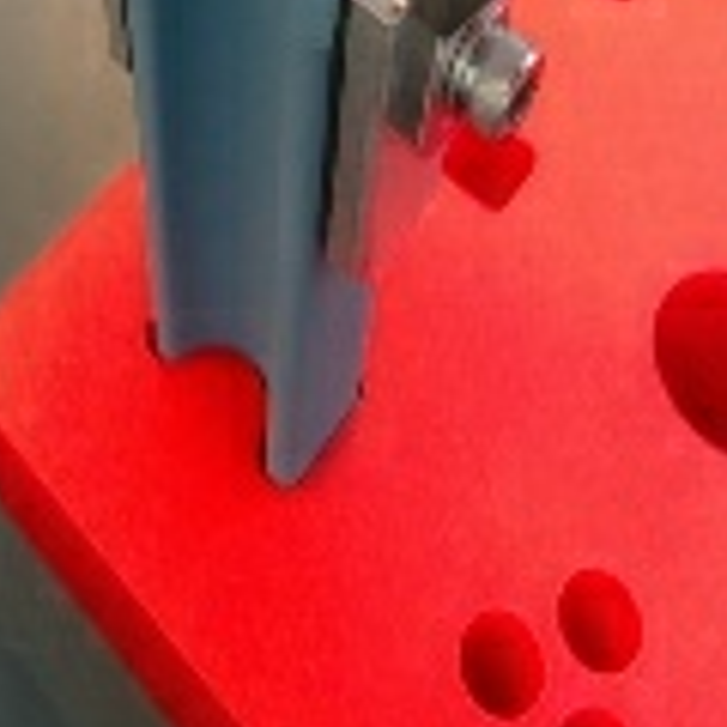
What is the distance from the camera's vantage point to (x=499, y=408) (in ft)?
0.65

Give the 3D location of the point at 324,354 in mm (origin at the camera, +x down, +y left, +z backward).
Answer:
(-1, 7, -165)

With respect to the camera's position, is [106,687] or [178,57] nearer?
[178,57]

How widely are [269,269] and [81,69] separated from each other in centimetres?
14.3

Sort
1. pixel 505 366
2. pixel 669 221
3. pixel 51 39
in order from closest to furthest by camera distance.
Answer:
pixel 505 366 < pixel 669 221 < pixel 51 39

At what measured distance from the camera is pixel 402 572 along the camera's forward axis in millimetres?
182

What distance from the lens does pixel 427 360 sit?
201mm

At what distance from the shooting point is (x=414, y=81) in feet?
0.37

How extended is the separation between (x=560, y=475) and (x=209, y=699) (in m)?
0.08

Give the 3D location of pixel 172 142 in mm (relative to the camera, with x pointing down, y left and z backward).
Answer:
(-28, 32, -153)

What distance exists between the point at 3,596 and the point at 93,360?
0.06 metres

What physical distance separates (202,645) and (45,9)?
0.19 meters

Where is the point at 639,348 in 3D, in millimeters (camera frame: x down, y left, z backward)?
(-3, -57, -209)

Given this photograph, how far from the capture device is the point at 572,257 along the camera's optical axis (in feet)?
0.71

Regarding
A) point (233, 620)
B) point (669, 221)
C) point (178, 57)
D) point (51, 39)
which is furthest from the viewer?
point (51, 39)

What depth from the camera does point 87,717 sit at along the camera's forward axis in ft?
0.69

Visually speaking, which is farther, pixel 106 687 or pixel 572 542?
pixel 106 687

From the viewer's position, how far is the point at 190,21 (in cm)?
13.9

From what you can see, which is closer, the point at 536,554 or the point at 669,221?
the point at 536,554

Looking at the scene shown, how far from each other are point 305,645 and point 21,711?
7.8 centimetres

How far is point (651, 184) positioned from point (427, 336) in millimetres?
63

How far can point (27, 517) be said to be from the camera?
0.696 feet

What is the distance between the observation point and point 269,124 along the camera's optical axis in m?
0.15
